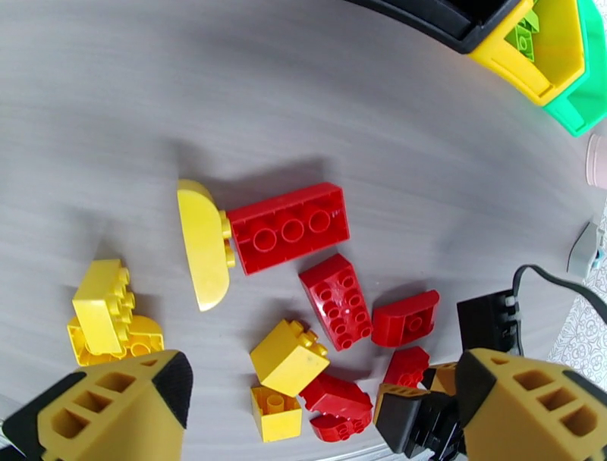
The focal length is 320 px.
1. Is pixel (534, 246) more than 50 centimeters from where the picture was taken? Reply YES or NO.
NO
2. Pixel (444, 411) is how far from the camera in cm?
Close to 17.7 centimeters.
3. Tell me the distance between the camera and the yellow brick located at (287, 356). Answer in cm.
I'd estimate 18.4 centimeters.
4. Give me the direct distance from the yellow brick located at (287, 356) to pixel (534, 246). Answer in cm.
Around 34.6 centimeters.
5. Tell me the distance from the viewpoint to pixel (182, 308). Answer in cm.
I'd estimate 18.1 centimeters.
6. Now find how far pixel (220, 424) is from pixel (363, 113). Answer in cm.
It's about 26.6 centimeters.
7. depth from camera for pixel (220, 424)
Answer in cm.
I'd say 22.0 centimeters.
